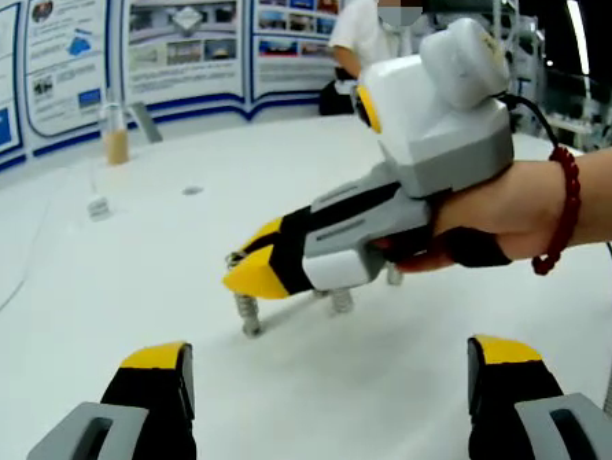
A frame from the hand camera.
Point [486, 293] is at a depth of 23.9 cm.
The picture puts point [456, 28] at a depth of 8.6 cm.
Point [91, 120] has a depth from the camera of 151.4 cm.
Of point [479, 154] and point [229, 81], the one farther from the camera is point [229, 81].
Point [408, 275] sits 27.4 cm from the camera.
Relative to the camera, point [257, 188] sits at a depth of 48.6 cm.
